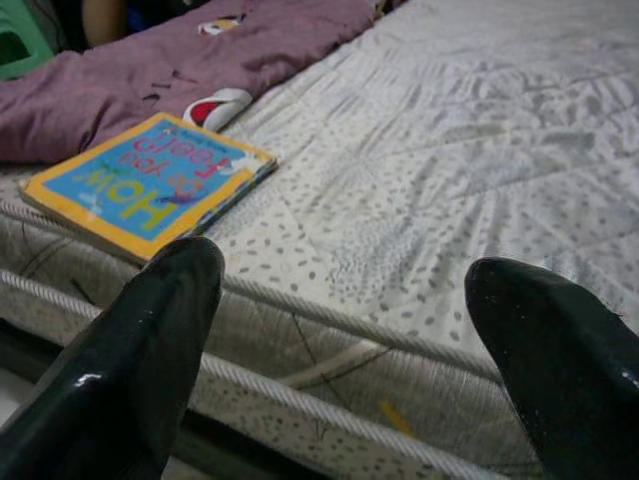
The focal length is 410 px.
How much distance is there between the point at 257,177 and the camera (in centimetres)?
42.0

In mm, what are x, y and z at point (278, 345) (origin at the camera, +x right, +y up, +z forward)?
(-31, -78, 300)

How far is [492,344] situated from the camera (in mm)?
91

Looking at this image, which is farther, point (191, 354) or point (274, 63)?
point (274, 63)

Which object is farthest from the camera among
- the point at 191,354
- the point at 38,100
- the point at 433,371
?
the point at 38,100

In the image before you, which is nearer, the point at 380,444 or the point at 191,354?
the point at 191,354

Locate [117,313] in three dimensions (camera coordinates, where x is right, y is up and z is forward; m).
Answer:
(-0.032, -0.012, 0.065)

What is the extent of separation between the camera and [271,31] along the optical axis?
758mm

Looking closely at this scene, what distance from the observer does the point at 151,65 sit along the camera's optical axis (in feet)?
2.032

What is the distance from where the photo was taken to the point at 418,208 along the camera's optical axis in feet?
1.257

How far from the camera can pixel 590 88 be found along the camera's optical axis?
58.6 centimetres

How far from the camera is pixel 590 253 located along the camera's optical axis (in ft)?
1.083

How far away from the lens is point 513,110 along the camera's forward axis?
1.766ft

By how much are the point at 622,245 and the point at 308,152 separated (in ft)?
1.033

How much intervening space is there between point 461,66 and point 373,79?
158 millimetres

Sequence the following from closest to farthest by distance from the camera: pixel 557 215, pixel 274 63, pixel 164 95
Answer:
pixel 557 215, pixel 164 95, pixel 274 63

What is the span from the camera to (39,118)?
1.412 ft

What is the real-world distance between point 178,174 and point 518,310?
385 millimetres

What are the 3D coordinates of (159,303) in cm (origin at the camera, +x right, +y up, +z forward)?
(-2.7, -1.1, 6.8)

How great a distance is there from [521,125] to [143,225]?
1.483ft

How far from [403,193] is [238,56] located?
1.294 ft

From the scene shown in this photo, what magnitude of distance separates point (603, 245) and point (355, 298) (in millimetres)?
216
